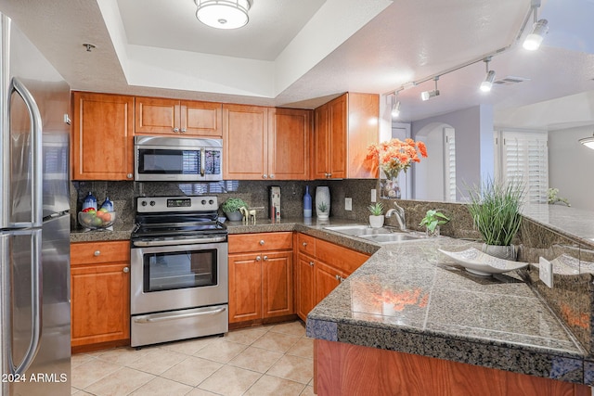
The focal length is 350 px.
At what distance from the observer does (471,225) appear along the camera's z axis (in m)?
2.17

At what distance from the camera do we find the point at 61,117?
1536 mm

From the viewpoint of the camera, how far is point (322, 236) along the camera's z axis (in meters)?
2.61

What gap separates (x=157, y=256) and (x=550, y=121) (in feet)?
9.28

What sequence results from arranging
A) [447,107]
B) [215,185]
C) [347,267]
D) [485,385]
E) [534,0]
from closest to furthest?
1. [485,385]
2. [534,0]
3. [347,267]
4. [447,107]
5. [215,185]

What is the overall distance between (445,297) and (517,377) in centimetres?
32

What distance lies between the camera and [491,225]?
154cm

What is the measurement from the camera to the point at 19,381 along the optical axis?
1.13m

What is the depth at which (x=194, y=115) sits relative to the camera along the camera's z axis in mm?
3096

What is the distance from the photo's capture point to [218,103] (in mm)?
3174

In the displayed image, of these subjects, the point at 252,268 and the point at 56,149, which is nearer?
the point at 56,149

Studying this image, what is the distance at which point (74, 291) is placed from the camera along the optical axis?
2.53 m

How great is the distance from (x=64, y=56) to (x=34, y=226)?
1.45 metres

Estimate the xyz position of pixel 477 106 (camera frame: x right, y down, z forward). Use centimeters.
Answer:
(138, -70, 267)

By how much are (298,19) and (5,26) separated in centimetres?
167

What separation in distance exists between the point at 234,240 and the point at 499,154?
2.13 metres

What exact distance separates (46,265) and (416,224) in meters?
2.26

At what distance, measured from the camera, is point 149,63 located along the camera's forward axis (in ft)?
8.95

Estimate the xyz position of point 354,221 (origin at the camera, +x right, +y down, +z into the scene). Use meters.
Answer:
(0.53, 0.22, 3.25)

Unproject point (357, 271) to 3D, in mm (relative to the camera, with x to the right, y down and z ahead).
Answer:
(242, 292, 1386)

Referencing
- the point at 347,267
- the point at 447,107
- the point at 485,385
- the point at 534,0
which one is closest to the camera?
the point at 485,385

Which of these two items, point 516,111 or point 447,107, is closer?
point 516,111

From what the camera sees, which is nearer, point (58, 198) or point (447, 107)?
point (58, 198)
